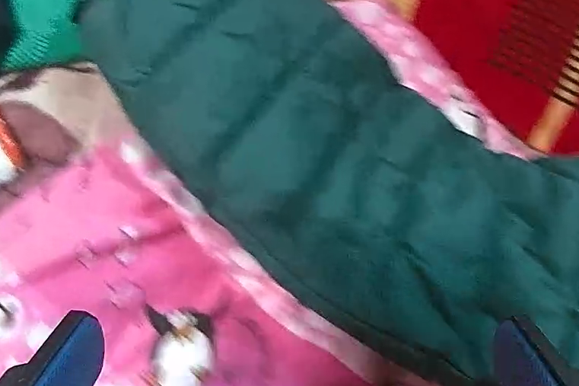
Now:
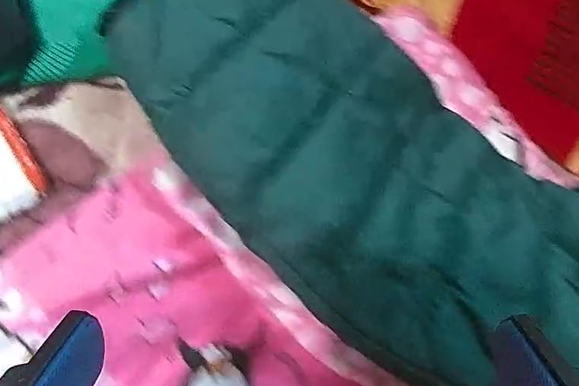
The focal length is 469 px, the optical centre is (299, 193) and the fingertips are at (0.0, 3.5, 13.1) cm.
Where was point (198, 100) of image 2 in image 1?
[162, 79]
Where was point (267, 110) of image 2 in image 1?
[227, 88]
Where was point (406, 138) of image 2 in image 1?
[361, 112]
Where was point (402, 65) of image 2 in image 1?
[359, 46]
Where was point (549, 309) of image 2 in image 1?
[505, 275]
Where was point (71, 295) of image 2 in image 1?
[44, 259]
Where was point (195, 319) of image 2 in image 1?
[161, 285]
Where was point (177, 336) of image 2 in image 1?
[145, 301]
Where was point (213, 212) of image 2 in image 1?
[176, 183]
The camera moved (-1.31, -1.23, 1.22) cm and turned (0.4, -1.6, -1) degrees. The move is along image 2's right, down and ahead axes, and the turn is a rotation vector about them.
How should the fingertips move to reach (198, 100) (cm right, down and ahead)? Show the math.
Match in image 1: (162, 79)
Lens distortion: too large to triangulate
Depth ≈ 19.0 cm
Right of the camera = (x - centre x) × depth / focal length = (198 - 299) × 19.0 / 469 = -4.1 cm
Down from the camera = (y - centre y) × depth / focal length = (100 - 193) × 19.0 / 469 = -3.8 cm
From the fingertips = (right, down, depth) - fingertips = (-4.1, -3.8, 19.0) - (0.0, 3.5, 13.1) = (-4.1, -7.3, 5.9) cm
Would the fingertips close on that exact spot? no
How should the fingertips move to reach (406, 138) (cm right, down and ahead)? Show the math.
Match in image 1: (361, 112)
Lens distortion: too large to triangulate
Depth ≈ 22.5 cm
Right of the camera ≈ 5.3 cm
Down from the camera ≈ -2.7 cm
From the fingertips = (right, down, depth) - fingertips = (5.3, -2.7, 22.5) - (0.0, 3.5, 13.1) = (5.3, -6.2, 9.4) cm
Would the fingertips close on that exact spot? no
